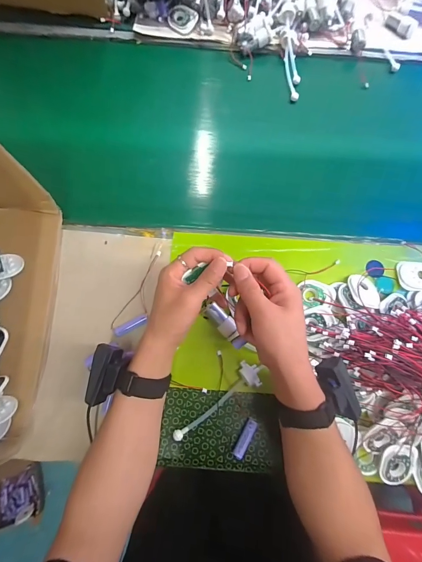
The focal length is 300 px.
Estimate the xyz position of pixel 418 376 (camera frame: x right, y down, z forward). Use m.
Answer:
(0.249, 0.115, 0.354)

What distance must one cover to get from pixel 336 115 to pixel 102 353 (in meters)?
0.932

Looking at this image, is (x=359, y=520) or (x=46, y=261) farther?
(x=46, y=261)

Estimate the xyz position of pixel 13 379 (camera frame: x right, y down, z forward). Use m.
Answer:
(-0.279, 0.139, 0.419)

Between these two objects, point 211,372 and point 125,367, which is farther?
point 211,372

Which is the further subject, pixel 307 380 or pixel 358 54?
pixel 358 54

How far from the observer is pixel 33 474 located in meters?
1.044

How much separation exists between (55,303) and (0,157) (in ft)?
0.683

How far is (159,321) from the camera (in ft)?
1.111

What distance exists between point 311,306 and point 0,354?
457mm

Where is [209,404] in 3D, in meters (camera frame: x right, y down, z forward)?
(-0.002, 0.175, 0.418)

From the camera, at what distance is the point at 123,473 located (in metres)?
0.352

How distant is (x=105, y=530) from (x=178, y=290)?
11.18 inches

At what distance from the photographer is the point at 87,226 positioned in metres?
0.486

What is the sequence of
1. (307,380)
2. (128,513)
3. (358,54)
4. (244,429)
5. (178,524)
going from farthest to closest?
1. (358,54)
2. (178,524)
3. (244,429)
4. (128,513)
5. (307,380)

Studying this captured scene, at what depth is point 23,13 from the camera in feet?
1.966

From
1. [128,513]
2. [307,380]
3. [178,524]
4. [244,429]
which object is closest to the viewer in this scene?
[307,380]

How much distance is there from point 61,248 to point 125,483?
0.339 meters

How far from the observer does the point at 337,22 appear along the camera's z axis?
605 mm

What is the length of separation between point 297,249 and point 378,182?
69.2 centimetres

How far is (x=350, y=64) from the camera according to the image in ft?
2.093

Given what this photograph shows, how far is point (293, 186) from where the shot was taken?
1089mm

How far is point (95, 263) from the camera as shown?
1.532 ft
